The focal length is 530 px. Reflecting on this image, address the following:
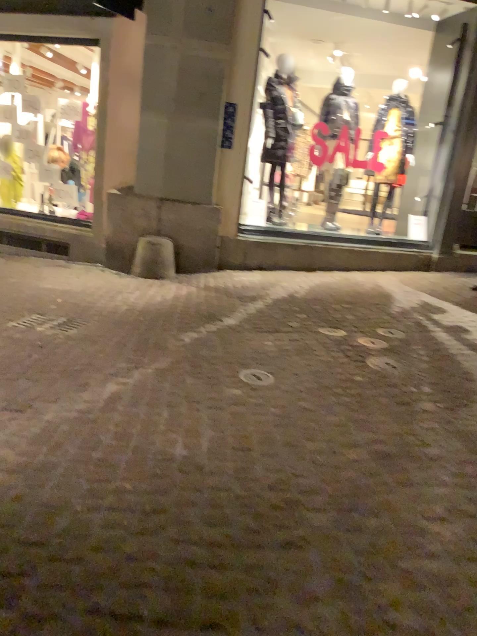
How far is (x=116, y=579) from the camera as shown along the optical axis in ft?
4.84

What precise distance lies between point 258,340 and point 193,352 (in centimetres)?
54

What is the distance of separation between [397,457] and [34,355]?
7.06 feet

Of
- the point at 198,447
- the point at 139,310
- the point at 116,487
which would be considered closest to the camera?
the point at 116,487

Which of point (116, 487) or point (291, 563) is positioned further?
point (116, 487)

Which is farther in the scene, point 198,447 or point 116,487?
point 198,447

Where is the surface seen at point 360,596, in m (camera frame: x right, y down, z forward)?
(0.35, 0.80, 1.48)

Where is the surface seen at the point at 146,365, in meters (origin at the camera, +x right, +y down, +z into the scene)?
(-0.54, 0.32, 3.16)

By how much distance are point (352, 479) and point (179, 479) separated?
2.24ft

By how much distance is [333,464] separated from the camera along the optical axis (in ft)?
7.15

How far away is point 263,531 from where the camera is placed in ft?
5.65

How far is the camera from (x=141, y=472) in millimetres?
2023

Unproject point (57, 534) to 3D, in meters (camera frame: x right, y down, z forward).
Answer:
(-0.56, 0.69, 1.64)

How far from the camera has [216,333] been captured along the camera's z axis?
384 cm

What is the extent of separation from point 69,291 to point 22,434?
2672 mm

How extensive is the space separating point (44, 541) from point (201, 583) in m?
0.50

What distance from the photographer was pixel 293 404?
273 centimetres

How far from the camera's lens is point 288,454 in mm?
2234

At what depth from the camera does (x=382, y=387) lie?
3031mm

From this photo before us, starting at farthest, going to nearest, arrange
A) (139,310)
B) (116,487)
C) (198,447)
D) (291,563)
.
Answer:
(139,310) → (198,447) → (116,487) → (291,563)

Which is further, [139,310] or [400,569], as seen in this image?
[139,310]

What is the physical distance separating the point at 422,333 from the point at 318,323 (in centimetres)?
81

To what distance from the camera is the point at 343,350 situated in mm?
3623
